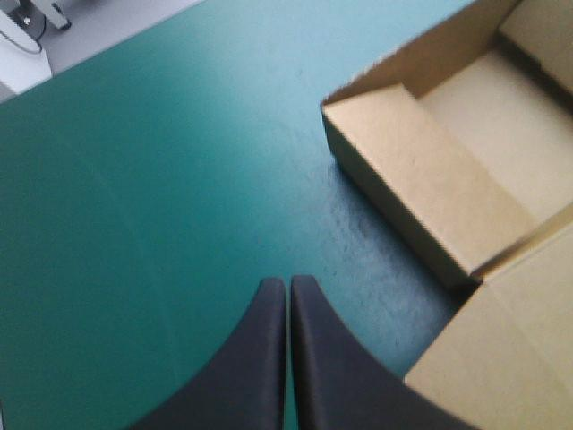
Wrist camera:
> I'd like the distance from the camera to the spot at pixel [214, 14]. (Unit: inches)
around 24.1 in
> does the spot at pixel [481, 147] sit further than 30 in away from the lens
no
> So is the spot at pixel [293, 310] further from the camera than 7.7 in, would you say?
no
